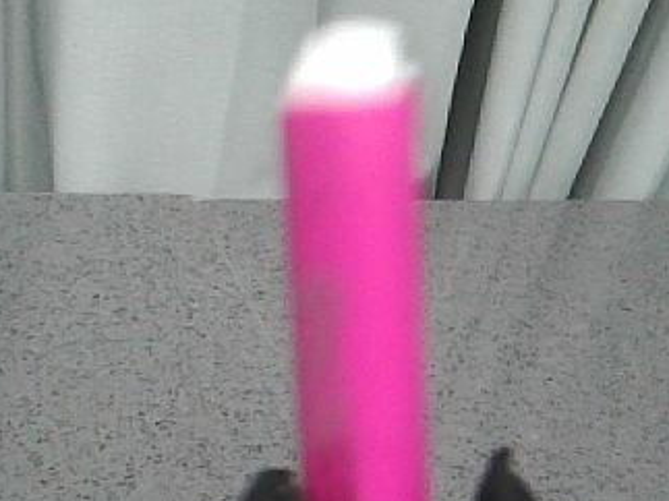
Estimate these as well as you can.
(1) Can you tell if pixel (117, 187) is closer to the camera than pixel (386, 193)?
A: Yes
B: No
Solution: B
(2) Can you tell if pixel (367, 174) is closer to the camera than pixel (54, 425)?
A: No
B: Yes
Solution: B
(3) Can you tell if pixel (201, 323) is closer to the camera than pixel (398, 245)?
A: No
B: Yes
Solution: A
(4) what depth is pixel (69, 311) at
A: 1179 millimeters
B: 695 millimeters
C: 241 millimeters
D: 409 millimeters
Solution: D
